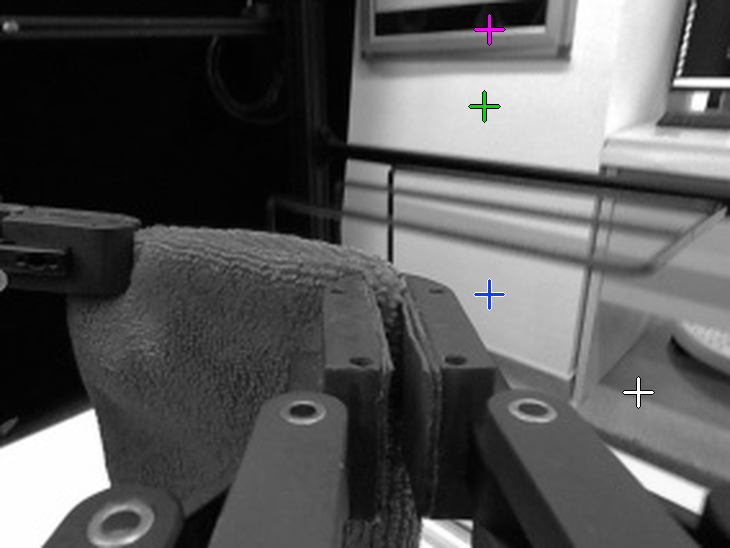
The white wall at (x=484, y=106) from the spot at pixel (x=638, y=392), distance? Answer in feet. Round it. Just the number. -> 3
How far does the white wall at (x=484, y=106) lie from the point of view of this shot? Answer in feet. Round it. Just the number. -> 5
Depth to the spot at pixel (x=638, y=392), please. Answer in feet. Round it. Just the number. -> 5
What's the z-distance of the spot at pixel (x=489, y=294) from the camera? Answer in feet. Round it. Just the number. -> 6
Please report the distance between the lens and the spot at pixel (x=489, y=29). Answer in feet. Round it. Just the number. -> 5
